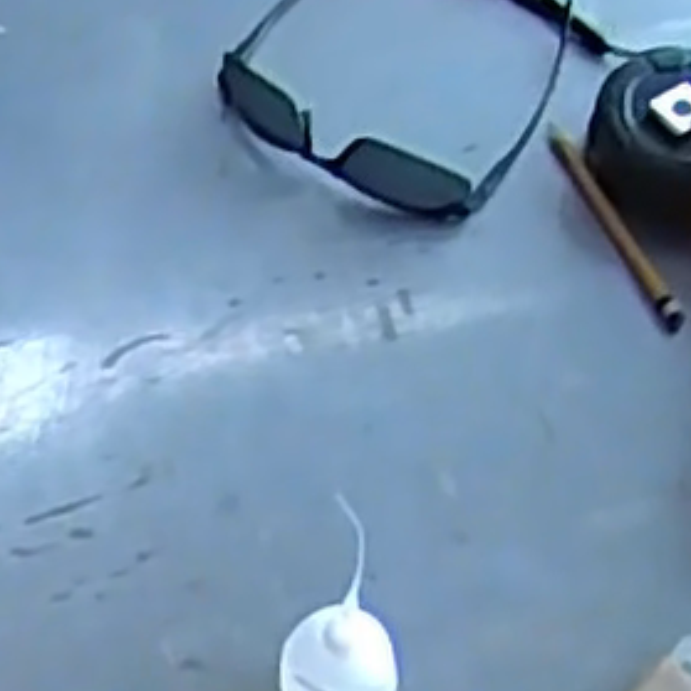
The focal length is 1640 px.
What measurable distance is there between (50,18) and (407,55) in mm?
180

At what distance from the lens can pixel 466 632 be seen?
0.674m

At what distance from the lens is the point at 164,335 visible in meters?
0.735

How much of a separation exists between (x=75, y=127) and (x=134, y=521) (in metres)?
0.214

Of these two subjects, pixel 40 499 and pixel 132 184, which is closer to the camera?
pixel 40 499

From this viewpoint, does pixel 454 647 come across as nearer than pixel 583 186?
Yes

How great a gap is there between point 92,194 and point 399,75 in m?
0.163

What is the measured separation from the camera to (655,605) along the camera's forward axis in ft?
2.267

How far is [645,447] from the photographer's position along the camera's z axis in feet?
2.378

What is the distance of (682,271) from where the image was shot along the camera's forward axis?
773 millimetres

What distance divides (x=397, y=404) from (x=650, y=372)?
0.389ft

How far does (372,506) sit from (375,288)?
113 mm

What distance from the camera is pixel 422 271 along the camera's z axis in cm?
76.1

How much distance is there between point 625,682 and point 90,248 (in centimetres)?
31.0

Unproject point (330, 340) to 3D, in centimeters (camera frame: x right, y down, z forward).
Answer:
(-0.7, -0.2, 73.6)

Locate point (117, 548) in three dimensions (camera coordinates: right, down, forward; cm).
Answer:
(-9.5, 8.4, 68.2)

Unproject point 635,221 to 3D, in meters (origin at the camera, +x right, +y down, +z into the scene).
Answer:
(0.138, -0.059, 0.787)

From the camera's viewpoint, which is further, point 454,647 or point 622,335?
point 622,335

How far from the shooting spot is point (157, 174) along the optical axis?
0.788 metres

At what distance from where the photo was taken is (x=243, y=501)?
690 millimetres

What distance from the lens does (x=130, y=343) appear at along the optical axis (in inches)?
28.84
